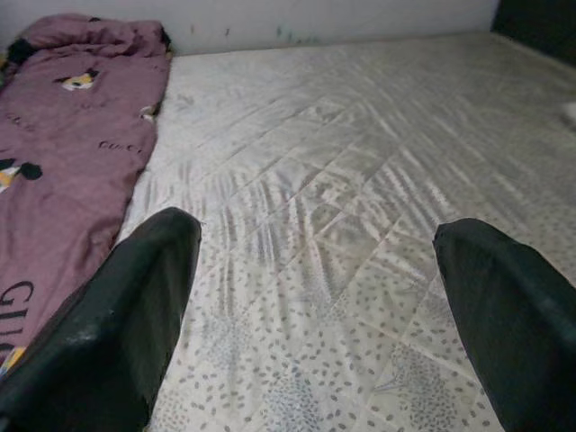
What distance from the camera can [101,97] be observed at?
0.987 metres

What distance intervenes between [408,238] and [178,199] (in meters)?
0.428

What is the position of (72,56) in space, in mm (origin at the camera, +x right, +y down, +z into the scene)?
(-683, -494, 1160)

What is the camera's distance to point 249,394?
1.428ft

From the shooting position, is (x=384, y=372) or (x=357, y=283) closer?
(x=384, y=372)

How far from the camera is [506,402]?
0.075 m

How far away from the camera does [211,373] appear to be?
455 millimetres

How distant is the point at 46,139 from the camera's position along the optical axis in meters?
0.837

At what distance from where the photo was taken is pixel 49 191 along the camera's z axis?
69.7cm

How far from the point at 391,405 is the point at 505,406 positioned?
399mm

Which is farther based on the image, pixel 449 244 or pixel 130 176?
pixel 130 176

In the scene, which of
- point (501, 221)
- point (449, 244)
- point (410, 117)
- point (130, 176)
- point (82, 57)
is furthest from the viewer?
point (82, 57)

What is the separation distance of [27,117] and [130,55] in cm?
41.6

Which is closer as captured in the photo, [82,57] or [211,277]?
[211,277]

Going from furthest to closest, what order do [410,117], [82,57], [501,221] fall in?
[82,57], [410,117], [501,221]

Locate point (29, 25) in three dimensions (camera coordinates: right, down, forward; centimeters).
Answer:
(-82.6, -59.5, 117.5)

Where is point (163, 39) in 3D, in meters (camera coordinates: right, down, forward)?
(-0.417, -0.577, 1.219)

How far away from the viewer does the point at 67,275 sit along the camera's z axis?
0.526m

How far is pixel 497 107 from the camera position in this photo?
985mm

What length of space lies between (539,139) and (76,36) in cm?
134.7

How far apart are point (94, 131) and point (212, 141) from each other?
0.274 m

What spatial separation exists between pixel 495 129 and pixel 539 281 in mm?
971

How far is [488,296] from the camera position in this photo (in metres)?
0.080
